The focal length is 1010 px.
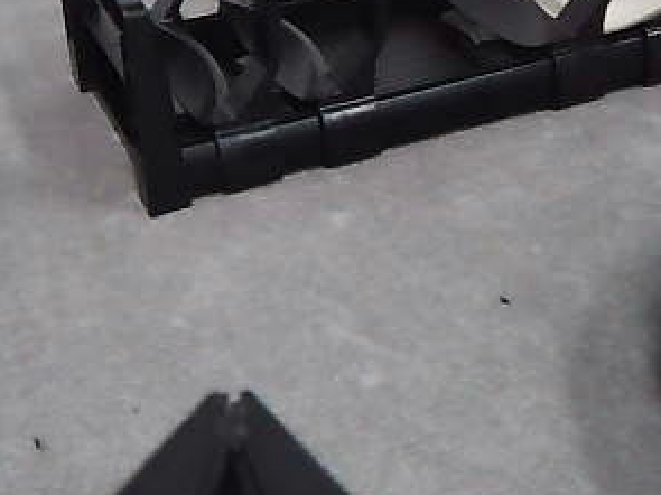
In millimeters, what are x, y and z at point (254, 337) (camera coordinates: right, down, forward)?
(-23, 27, 309)

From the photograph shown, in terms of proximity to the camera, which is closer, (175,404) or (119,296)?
(175,404)

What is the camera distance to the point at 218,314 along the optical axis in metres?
0.317

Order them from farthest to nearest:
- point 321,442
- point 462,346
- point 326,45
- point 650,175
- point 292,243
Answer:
point 326,45, point 650,175, point 292,243, point 462,346, point 321,442

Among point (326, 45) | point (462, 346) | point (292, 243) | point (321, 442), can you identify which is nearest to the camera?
point (321, 442)

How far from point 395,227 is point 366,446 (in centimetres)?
10.1

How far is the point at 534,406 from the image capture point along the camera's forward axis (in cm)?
28.7

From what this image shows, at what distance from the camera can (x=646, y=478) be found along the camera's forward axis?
26.8 centimetres

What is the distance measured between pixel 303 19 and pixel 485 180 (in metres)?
0.137

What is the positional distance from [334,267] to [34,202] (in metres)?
0.117

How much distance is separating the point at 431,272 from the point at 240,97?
10.3cm

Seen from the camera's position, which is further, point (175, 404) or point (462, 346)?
point (462, 346)

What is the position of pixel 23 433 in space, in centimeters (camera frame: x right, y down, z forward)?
(-8.5, 5.2, 27.6)

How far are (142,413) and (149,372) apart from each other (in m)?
0.016

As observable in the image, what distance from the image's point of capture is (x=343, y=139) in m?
0.382

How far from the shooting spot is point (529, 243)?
0.347 metres

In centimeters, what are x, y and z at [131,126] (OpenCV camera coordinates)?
(-7.2, -4.4, 36.2)

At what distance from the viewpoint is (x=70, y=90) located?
440mm

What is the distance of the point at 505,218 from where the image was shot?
360mm

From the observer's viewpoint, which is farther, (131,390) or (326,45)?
(326,45)

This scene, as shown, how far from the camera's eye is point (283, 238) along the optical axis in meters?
0.350

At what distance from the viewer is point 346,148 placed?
1.260 ft
